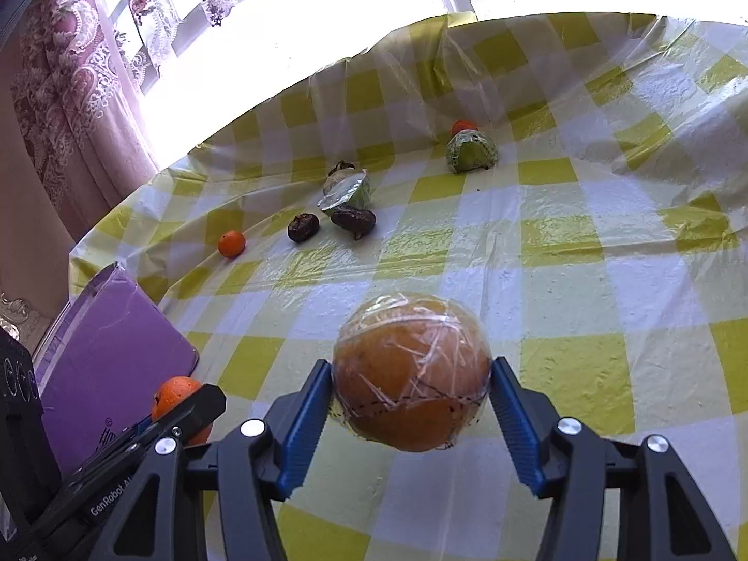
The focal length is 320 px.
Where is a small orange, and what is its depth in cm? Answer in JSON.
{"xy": [176, 388], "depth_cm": 13.6}
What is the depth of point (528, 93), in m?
0.338
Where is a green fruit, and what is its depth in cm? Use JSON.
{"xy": [469, 150], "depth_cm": 31.6}
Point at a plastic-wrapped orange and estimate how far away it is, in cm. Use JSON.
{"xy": [412, 358], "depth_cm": 9.8}
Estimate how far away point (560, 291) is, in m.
0.176
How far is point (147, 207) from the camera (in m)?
0.381
